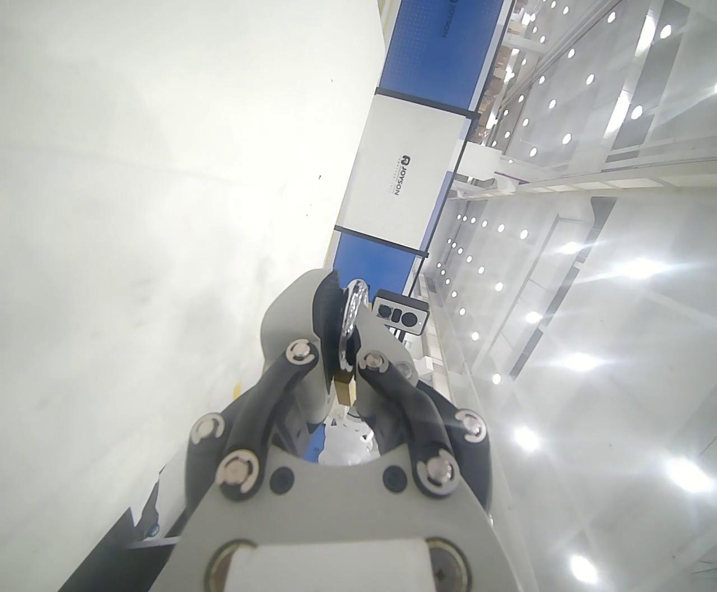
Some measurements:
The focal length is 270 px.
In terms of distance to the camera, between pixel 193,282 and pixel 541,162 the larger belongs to pixel 541,162.
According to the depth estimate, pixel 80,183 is 0.115 m from the camera.
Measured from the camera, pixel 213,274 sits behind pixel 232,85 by 0.061 m.
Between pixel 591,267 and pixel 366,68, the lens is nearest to pixel 366,68.
